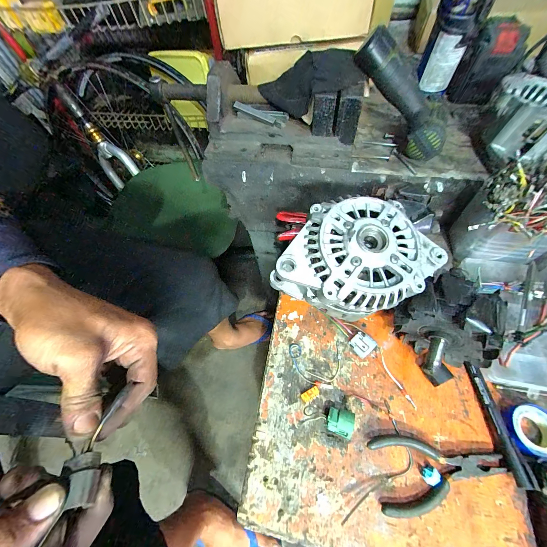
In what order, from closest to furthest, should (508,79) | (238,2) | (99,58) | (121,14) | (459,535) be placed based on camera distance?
1. (459,535)
2. (508,79)
3. (238,2)
4. (121,14)
5. (99,58)

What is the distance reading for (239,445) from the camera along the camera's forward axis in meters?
0.700

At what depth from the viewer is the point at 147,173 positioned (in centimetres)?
85.6

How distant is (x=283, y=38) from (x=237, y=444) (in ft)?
3.165

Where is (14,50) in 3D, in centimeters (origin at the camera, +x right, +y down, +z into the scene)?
(-77.1, -66.3, 73.4)

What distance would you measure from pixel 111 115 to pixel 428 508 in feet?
4.146

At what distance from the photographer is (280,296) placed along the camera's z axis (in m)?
0.378

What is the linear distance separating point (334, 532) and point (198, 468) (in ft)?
1.913

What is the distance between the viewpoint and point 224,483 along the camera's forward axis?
658mm

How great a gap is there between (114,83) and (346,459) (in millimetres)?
1148

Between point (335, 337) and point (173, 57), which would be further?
point (173, 57)

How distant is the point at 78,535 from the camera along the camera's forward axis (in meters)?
0.151

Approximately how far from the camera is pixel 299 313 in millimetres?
364

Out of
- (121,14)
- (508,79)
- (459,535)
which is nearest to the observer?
(459,535)

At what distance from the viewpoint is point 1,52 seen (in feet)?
2.405

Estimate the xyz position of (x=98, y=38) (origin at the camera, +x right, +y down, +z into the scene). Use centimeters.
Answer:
(-48.5, -65.0, 68.2)

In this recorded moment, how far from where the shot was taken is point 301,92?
0.388 meters

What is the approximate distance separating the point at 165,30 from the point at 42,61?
35.2 centimetres

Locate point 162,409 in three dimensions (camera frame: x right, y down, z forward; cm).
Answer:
(-34.4, 42.1, 76.0)

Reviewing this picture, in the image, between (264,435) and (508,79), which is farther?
(508,79)

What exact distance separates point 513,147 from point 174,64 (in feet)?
2.696

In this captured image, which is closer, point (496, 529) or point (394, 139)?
point (496, 529)

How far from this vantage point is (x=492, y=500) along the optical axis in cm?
24.9
